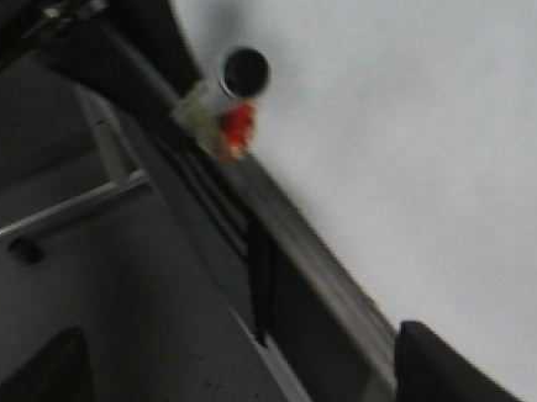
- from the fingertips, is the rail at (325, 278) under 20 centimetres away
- yes
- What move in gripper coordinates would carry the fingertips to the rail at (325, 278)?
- 3.9 centimetres right, then 5.9 centimetres down, then 14.9 centimetres forward
